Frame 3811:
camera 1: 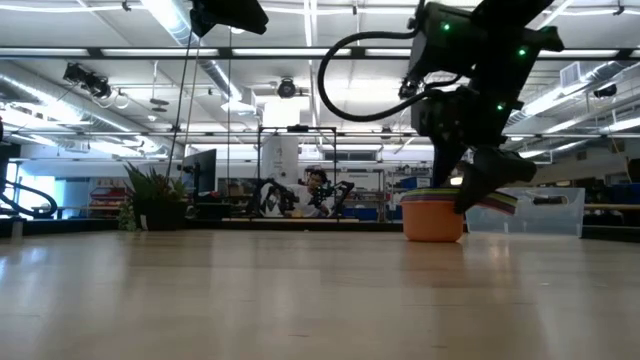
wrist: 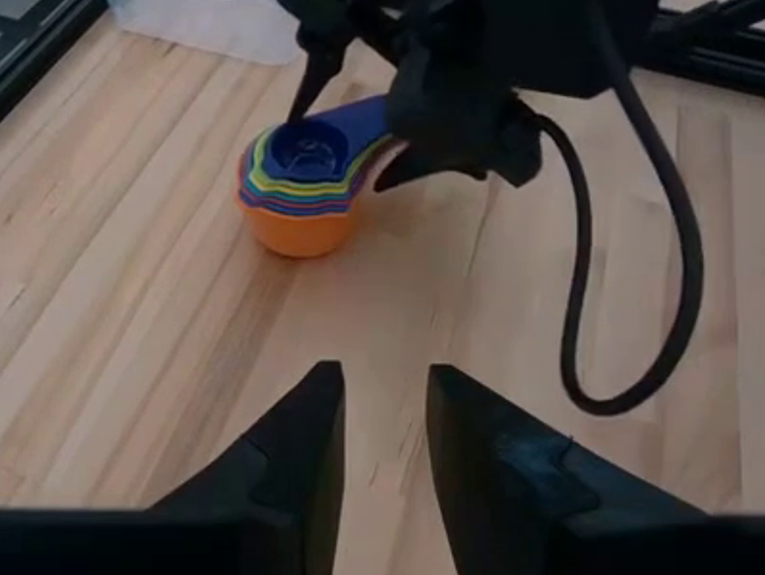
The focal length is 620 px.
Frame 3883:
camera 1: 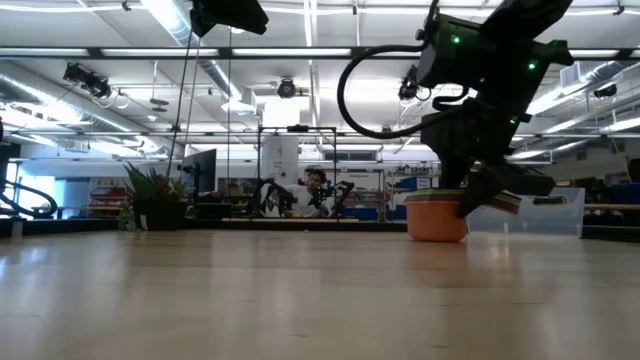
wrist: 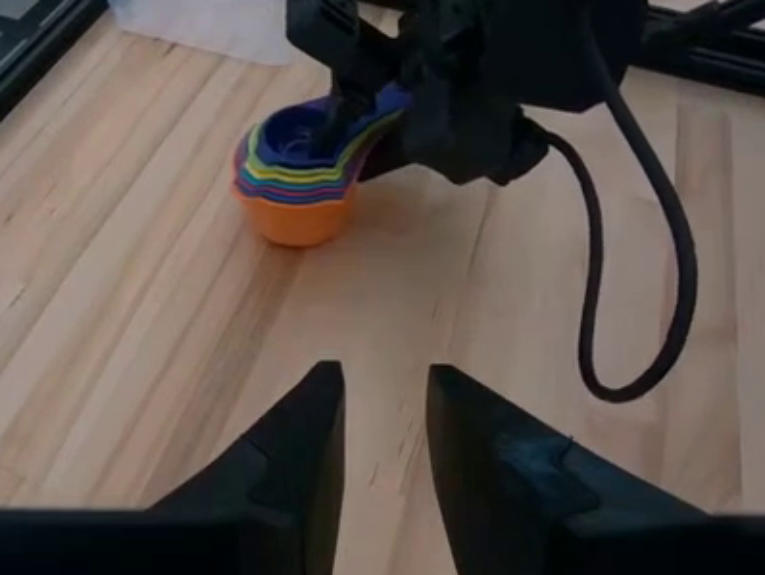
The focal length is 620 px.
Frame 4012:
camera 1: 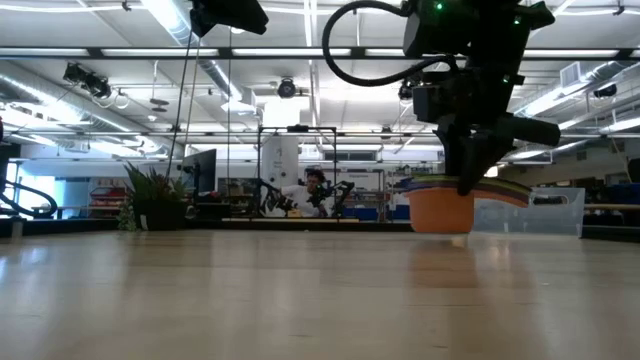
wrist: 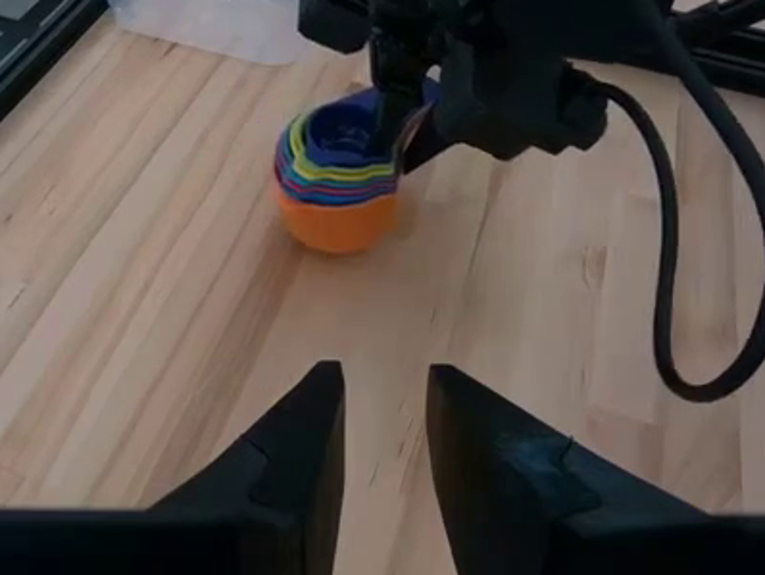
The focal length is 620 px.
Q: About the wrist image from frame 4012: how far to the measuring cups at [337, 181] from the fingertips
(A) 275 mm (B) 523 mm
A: (A) 275 mm
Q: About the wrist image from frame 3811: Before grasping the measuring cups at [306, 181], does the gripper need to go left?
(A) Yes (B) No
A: (A) Yes
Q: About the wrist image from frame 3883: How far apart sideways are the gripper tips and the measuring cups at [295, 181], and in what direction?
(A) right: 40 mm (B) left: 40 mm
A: (B) left: 40 mm
